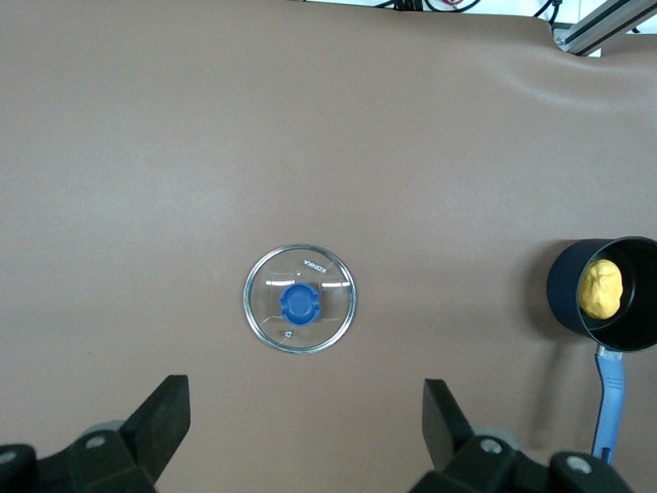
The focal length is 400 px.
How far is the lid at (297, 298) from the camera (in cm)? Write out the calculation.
Physical size ≈ 17.3 cm
Edge pixels: (243, 298), (355, 298)
Size in pixels = 355 − 243 = 112 px
Distance from the camera = focal length × physical size / size in pixels = 400 × 17.3 / 112 = 61.8 cm
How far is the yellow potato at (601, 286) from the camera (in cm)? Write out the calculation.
Physical size ≈ 9.0 cm
Edge pixels: (601, 260), (601, 318)
Size in pixels = 318 − 260 = 58 px
Distance from the camera = focal length × physical size / size in pixels = 400 × 9.0 / 58 = 62.1 cm
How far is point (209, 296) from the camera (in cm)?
61.4
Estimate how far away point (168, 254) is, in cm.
60.7
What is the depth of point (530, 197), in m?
0.643
